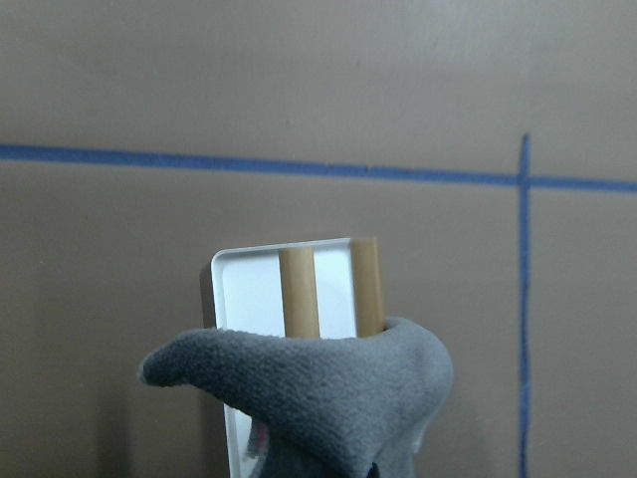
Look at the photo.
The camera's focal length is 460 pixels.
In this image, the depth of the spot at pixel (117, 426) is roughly 12 in.
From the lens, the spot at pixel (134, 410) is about 12 in away.
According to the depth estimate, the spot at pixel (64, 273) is 12 in from the camera.
